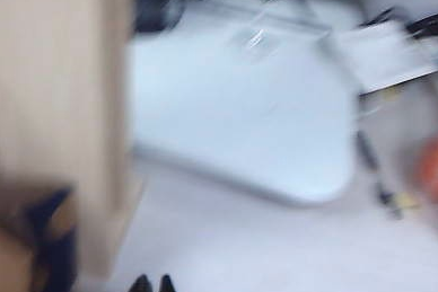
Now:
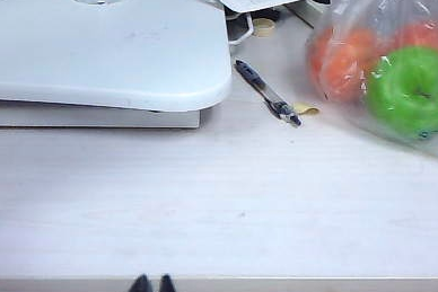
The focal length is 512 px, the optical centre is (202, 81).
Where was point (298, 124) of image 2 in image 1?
[399, 219]
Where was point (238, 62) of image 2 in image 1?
[359, 135]
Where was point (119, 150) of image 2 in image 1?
[251, 211]
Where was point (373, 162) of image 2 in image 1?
out of view
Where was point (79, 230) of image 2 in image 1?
[219, 281]
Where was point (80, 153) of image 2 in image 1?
[223, 208]
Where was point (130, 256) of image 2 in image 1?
out of view
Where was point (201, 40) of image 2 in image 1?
[332, 124]
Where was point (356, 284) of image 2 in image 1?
out of view
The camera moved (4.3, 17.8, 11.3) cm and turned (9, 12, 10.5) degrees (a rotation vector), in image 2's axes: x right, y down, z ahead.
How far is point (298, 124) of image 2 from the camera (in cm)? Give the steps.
Match in image 1: (399, 219)
Lens distortion: small
Without the rotation = (399, 219) rotated by (-9, -12, -10.5) degrees = (319, 269)
Shift in y = 269 - 124 = 145 px
Pixels from centre = 269 - 81 = 188 px
Depth = (focal length * move down - pixels from centre * move ahead) / shift = (512 * 17.8 - 188 * 11.3) / 145 = (9113.6 - 2124.4) / 145 = 6989.2 / 145 = 48.2 cm
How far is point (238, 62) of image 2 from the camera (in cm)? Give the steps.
Match in image 1: (359, 135)
Lens distortion: small
Without the rotation = (359, 135) rotated by (-9, -12, -10.5) degrees = (264, 194)
Shift in y = 194 - 62 = 132 px
Pixels from centre = 194 - 81 = 113 px
Depth = (focal length * move down - pixels from centre * move ahead) / shift = (512 * 17.8 - 113 * 11.3) / 132 = (9113.6 - 1276.9) / 132 = 7836.7 / 132 = 59.4 cm
